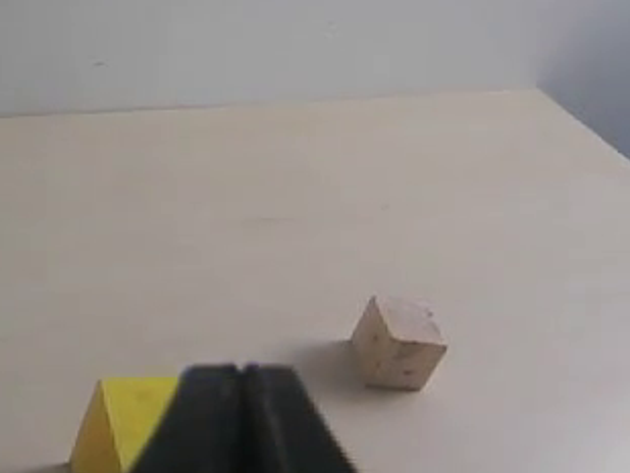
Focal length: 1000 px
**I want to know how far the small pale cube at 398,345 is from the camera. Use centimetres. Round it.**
60 centimetres

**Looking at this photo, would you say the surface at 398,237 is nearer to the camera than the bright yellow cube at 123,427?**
no

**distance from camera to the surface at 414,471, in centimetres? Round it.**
58 centimetres

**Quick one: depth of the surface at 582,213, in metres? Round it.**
0.90 metres

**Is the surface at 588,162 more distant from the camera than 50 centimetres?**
yes

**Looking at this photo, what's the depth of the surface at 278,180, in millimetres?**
771 millimetres

